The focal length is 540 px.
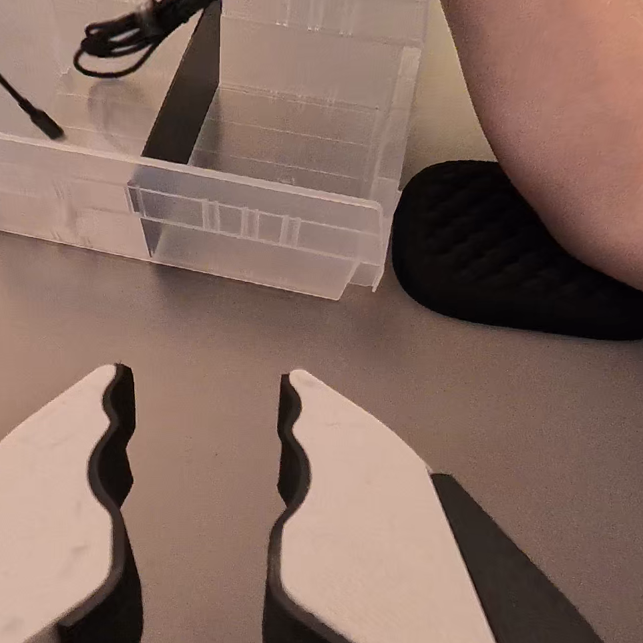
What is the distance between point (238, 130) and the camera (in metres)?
0.450

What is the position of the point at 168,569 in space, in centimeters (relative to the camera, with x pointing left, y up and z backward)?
(8.3, -13.7, -26.8)

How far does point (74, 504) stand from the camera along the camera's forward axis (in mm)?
76

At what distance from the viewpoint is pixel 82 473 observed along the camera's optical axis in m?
0.083

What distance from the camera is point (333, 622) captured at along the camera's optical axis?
0.065 m

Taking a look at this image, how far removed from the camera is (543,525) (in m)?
0.319

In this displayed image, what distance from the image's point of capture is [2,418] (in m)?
0.296

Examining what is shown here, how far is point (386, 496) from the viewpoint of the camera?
0.088 meters

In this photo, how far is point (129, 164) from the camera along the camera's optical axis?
11.40 inches

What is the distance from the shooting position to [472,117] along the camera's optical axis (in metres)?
0.491
